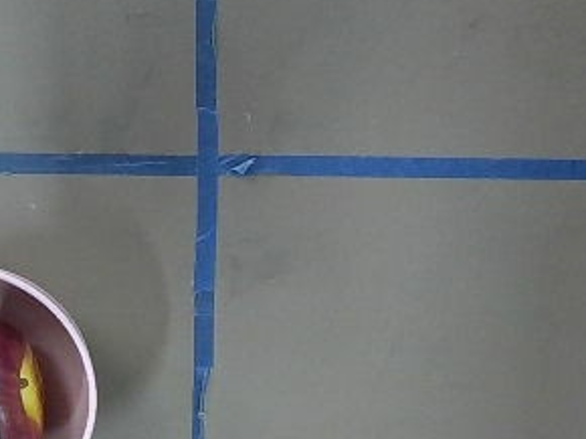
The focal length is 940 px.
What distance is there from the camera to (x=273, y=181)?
1.492 feet

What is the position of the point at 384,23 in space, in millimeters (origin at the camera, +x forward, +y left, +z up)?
(449, -42, 90)

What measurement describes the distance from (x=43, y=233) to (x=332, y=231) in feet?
0.460

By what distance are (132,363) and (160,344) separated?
0.056ft

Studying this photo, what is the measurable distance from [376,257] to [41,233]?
164 mm

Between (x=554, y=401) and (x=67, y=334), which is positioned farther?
(x=554, y=401)

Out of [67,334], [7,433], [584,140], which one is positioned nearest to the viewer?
[7,433]

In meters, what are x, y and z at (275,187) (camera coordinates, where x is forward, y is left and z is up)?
(0.455, 0.008, 0.015)

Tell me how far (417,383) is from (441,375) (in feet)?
0.042

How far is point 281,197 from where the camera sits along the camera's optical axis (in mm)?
456

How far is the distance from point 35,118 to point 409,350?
214 millimetres

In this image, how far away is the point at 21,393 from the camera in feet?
1.301

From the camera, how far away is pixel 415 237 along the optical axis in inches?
18.21

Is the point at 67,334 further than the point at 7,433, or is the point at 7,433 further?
the point at 67,334

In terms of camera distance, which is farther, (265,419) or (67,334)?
(265,419)

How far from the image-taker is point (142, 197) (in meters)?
0.452

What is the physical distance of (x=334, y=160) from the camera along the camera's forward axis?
455mm

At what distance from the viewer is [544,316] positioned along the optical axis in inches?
18.57

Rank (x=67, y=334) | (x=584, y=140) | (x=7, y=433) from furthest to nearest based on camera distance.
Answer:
1. (x=584, y=140)
2. (x=67, y=334)
3. (x=7, y=433)

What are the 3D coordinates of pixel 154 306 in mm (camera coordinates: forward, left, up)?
(459, 68, -43)

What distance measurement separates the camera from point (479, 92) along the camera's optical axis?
17.95 inches

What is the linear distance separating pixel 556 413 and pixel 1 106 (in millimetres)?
313

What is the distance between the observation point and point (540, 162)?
462 millimetres
